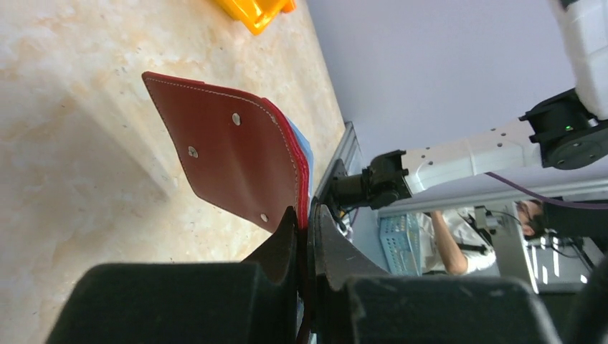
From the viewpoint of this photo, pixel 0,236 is 15.4 cm away.
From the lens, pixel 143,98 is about 24.7 cm away.
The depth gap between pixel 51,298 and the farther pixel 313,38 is 53.1 cm.
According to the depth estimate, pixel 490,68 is 71.6 cm from the camera.
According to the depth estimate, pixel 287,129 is 13.1 cm from the camera.
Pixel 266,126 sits 14.3 cm from the camera.
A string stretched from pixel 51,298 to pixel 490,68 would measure 84.5 cm.
